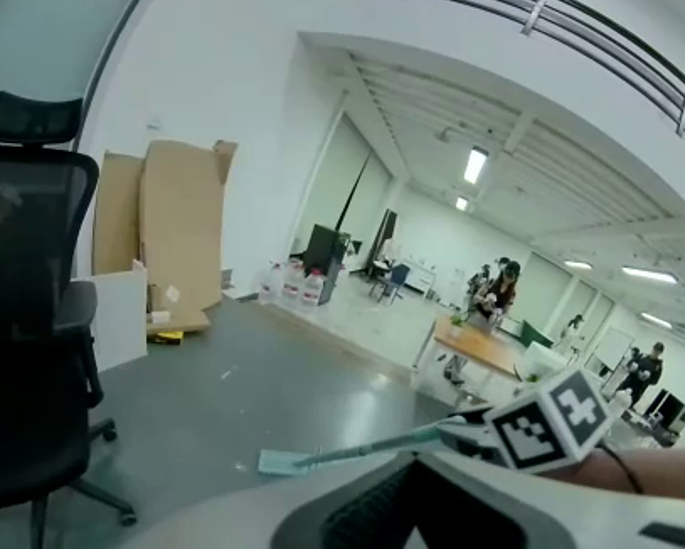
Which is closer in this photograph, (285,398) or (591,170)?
(285,398)

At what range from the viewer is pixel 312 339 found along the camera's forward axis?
7.075 feet

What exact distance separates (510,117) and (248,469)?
3.167 metres

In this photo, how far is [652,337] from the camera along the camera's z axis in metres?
2.786

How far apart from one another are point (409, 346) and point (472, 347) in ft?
4.721

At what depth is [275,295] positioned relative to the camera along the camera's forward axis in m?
2.980

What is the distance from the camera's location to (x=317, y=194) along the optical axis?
3.661 m

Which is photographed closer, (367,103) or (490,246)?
(367,103)

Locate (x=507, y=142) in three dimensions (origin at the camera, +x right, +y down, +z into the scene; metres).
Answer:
(1.569, -1.456, 2.183)

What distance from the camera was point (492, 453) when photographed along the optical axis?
0.577 feet

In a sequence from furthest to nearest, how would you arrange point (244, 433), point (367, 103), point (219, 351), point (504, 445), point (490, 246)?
point (490, 246) → point (367, 103) → point (219, 351) → point (244, 433) → point (504, 445)

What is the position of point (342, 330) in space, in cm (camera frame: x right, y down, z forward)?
(-1.4, 65.9, 299.2)

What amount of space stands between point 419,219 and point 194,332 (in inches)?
191.96

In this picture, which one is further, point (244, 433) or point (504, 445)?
point (244, 433)

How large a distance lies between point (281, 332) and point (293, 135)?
1.835 metres

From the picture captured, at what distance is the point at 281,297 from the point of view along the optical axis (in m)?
3.100

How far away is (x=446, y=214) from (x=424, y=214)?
0.478 metres

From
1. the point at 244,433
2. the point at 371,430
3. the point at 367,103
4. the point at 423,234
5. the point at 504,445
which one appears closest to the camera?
the point at 504,445

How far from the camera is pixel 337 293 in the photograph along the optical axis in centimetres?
426.1

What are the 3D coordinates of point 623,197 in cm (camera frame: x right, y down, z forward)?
(278.1, -101.6, 163.9)

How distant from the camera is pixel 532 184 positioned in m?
2.841

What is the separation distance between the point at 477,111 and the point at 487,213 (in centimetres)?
307.6

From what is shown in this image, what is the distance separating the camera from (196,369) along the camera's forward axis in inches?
53.71
